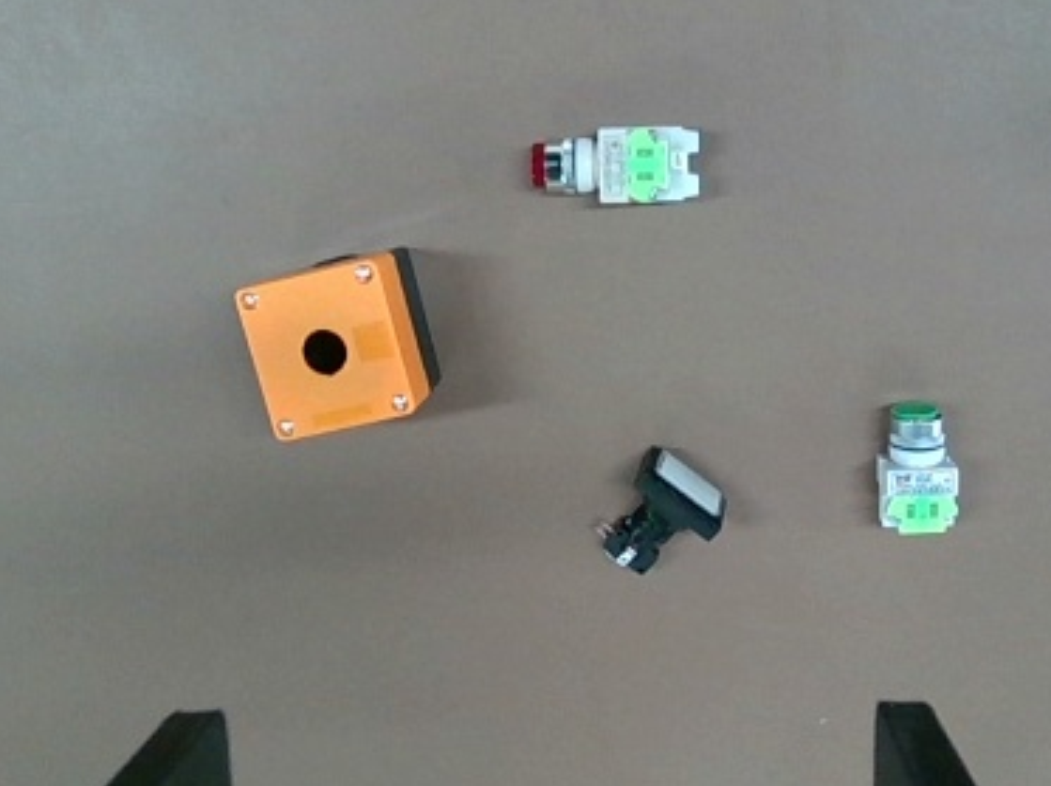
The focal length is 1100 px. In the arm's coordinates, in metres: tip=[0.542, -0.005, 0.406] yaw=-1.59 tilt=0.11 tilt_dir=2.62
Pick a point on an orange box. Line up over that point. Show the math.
Orange box: at (333, 331)
Going straight down, the gripper lands at: (652, 286)
Offset right in the picture ~ -0.148 m
Offset up in the picture ~ -0.009 m
Picture right, in the arm's axes = (cos(yaw), sin(yaw)) = (cos(-1.59), sin(-1.59)) = (-0.019, -1.000)
Picture up, in the arm's axes = (-sin(yaw), cos(yaw)) = (1.000, -0.019)
Move = offset right * picture right + offset up * picture up = -0.148 * (-0.019, -1.000) + (-0.009) * (1.000, -0.019) = (-0.006, 0.148) m
Target = tip + move = (0.542, -0.005) + (-0.006, 0.148) = (0.536, 0.143) m
Length of the move = sqrt((-0.006)**2 + 0.148**2) = 0.148 m
Lined up before the move (within 0.02 m)? 0.148 >= 0.02, so no
